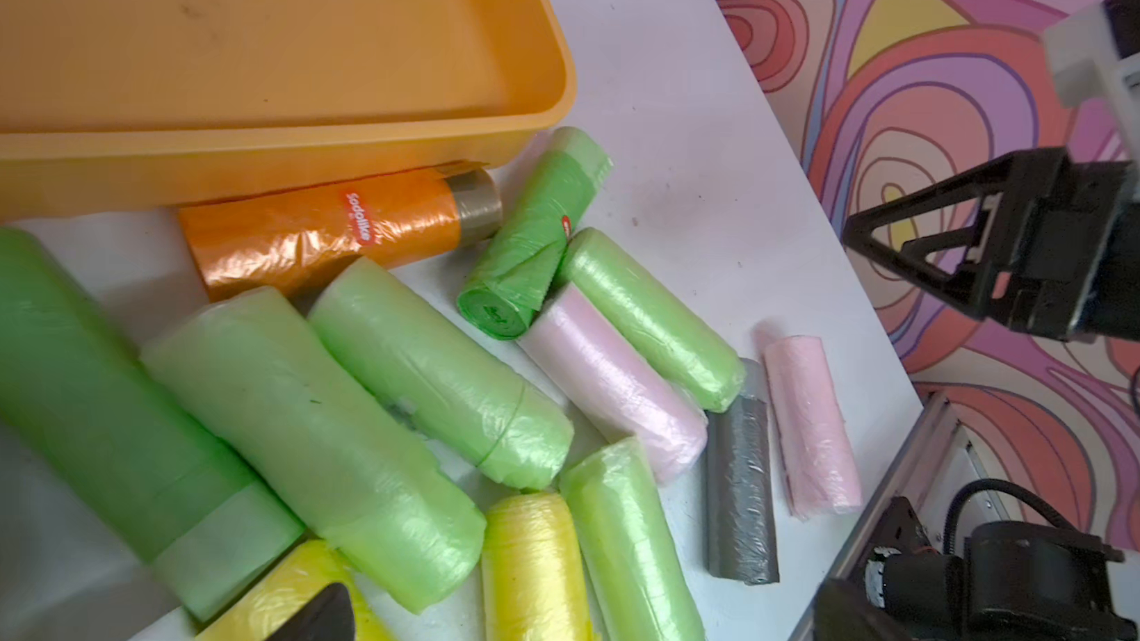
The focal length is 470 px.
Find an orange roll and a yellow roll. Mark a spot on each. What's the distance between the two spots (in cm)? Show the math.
Orange roll: at (286, 239), depth ≈ 20.5 cm
Yellow roll: at (536, 610), depth ≈ 21.5 cm
Difference across the image ≈ 19.2 cm
Depth difference = 21.5 - 20.5 = 1.0 cm
Straight-line distance = √(difference across the image² + depth difference²) = √(19.2² + 1.0²) = 19.2 cm
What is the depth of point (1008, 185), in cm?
20.4
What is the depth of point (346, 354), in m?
0.208
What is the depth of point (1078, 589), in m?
0.301
